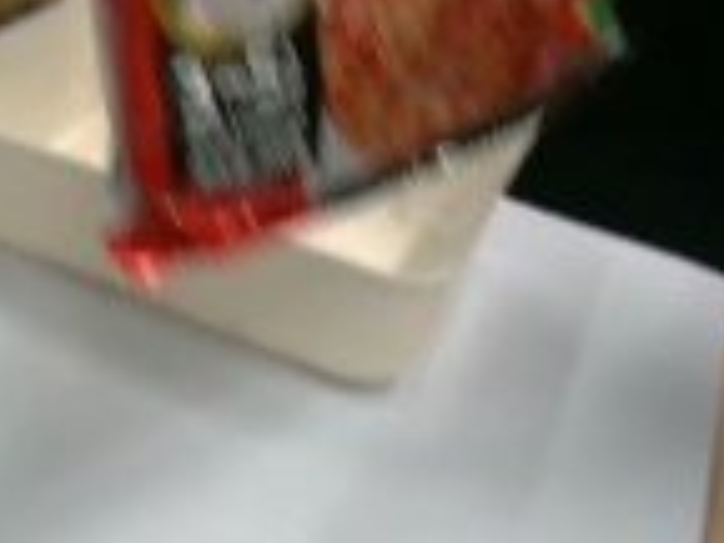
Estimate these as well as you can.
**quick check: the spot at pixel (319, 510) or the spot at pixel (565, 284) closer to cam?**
The spot at pixel (319, 510)

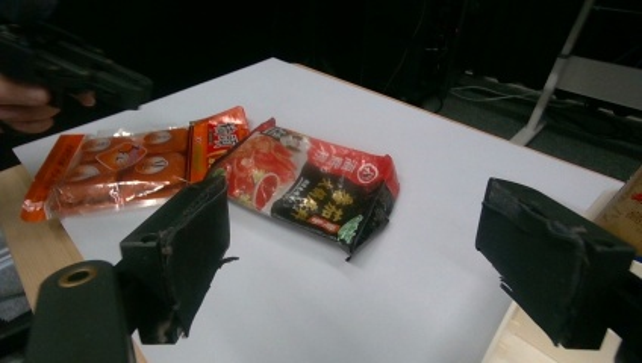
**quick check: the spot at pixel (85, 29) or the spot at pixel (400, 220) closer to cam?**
The spot at pixel (400, 220)

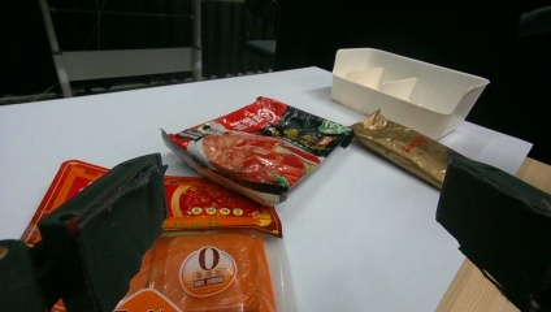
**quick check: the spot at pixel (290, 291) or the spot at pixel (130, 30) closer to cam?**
The spot at pixel (290, 291)

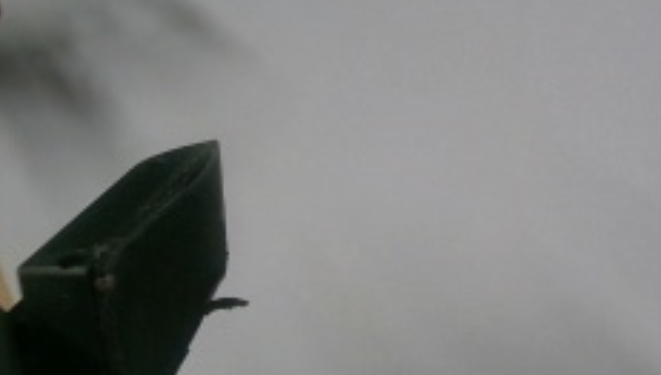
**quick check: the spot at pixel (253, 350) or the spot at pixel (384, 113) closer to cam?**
The spot at pixel (253, 350)

